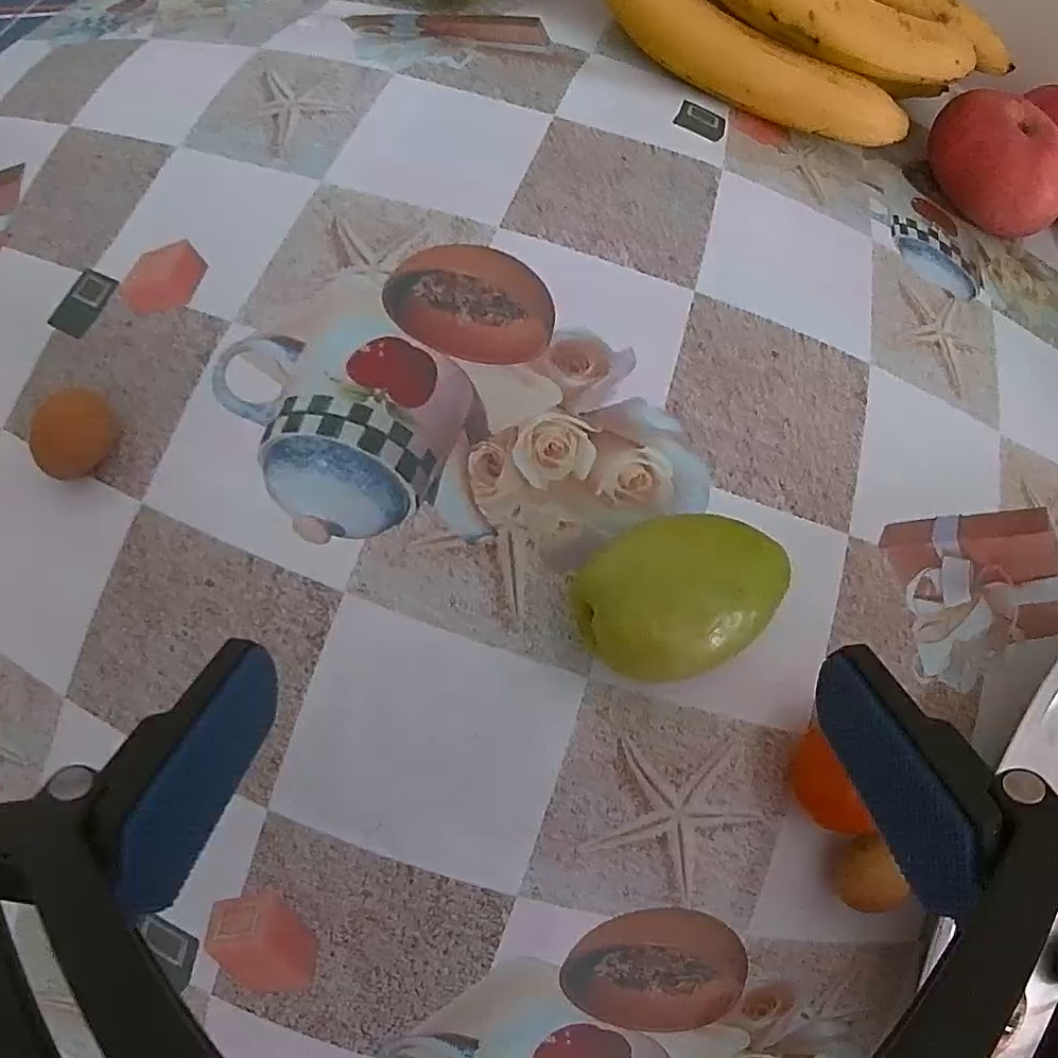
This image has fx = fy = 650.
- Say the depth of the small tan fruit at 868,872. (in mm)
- Approximately 130 millimetres
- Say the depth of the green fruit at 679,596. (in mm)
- Approximately 138 millimetres
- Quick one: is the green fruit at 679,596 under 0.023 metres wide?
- No
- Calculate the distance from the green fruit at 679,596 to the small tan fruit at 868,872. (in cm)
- Approximately 9.7 centimetres
